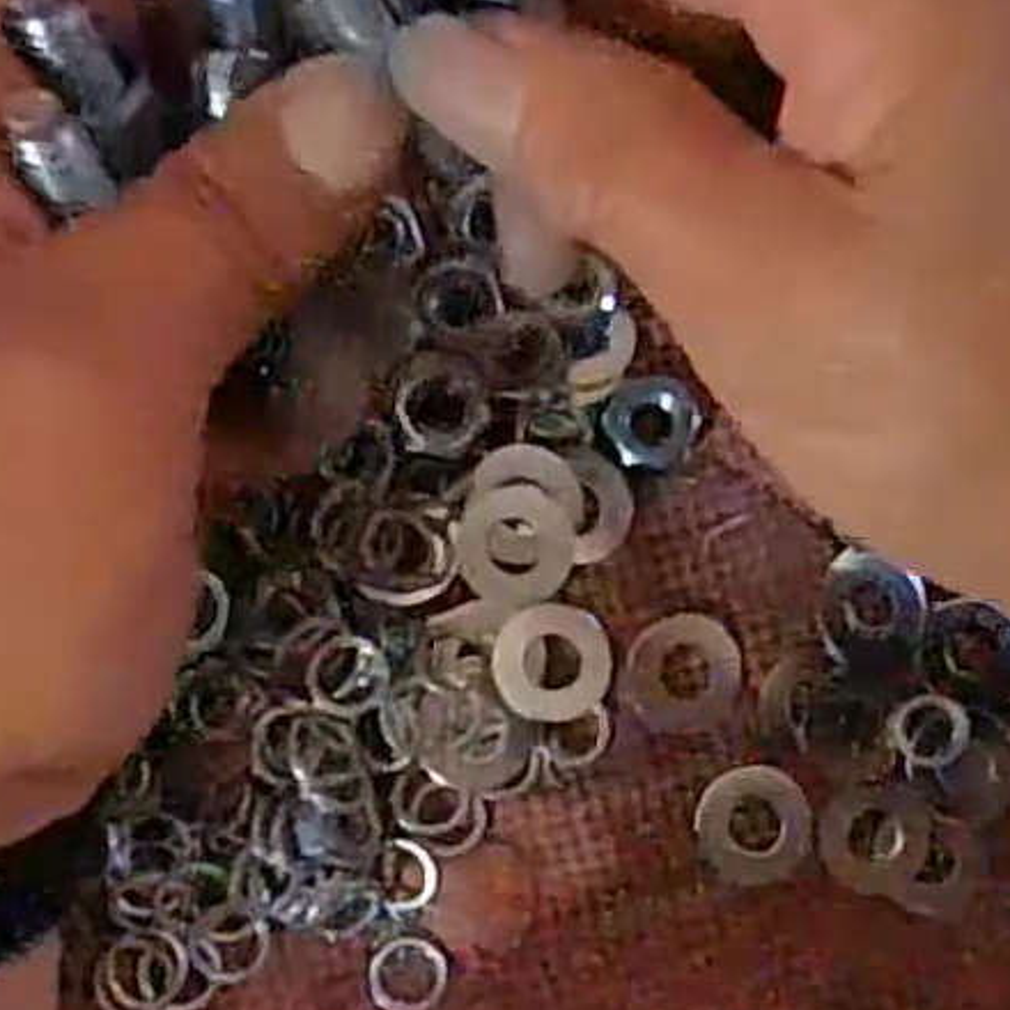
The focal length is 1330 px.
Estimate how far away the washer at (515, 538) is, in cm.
23.8
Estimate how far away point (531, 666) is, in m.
0.236
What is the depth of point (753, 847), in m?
0.242
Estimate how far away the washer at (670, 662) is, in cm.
24.4
